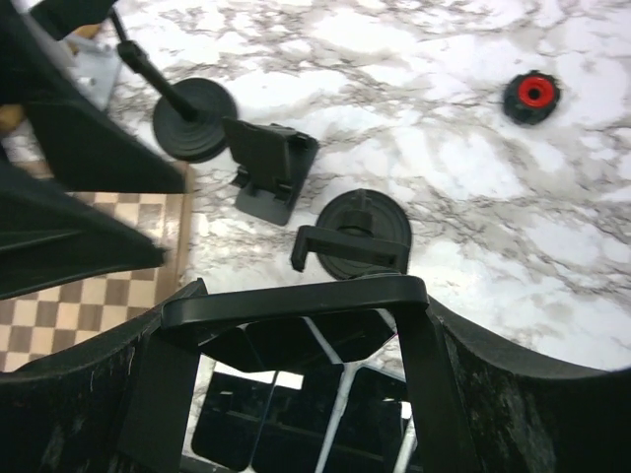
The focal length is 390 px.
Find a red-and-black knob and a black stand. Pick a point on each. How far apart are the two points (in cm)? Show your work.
Red-and-black knob: pixel (533, 94), depth ≈ 42.9 cm
Black stand: pixel (274, 155), depth ≈ 37.8 cm
Gap across the image ≈ 29.5 cm
Depth gap = 42.9 − 37.8 = 5.1 cm
Distance = √(gap across the image² + depth gap²) = √(29.5² + 5.1²) = 29.9 cm
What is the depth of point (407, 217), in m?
0.437
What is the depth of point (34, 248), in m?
0.160
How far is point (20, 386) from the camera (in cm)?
5.5
